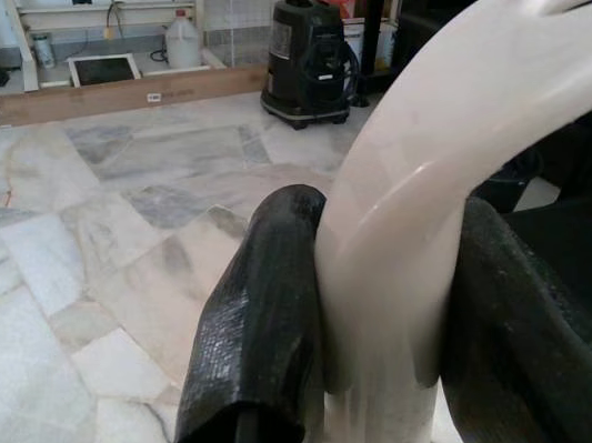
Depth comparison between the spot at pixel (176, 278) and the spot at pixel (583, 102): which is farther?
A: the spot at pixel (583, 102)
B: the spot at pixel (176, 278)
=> B
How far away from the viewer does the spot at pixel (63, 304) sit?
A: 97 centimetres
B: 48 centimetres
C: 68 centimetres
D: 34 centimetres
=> A
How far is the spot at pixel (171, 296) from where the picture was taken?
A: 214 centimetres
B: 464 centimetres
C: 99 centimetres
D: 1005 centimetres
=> C
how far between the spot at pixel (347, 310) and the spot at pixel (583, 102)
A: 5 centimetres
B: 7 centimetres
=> A
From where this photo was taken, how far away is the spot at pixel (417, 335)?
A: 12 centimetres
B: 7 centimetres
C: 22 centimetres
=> B
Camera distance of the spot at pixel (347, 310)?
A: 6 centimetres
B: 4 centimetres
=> A
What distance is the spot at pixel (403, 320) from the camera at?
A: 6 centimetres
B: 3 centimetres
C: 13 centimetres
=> A
